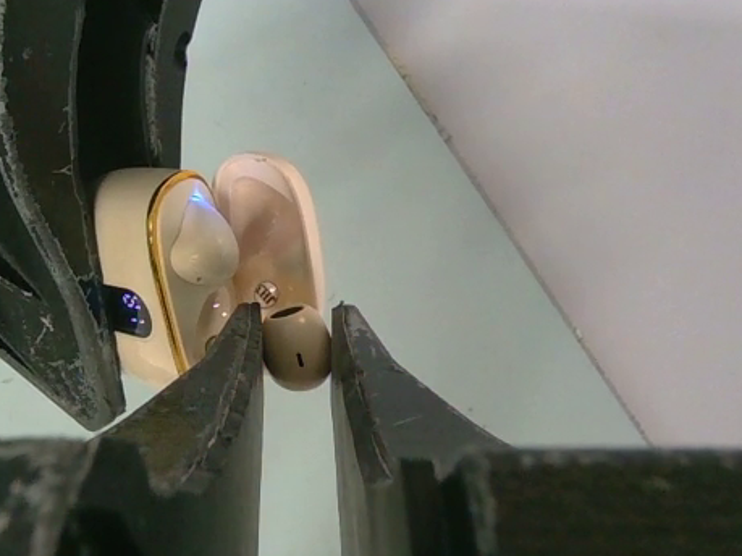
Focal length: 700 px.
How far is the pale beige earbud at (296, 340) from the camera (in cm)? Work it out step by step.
Actual span ~ 1.7 cm
Edge pixels: (296, 306), (296, 390)
Span in pixels = 390 - 306 = 84 px
Distance = focal length * actual span / span in pixels = 700 * 1.7 / 84 = 14.2 cm
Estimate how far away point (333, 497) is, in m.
0.55
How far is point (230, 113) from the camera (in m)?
0.60
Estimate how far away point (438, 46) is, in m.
0.70
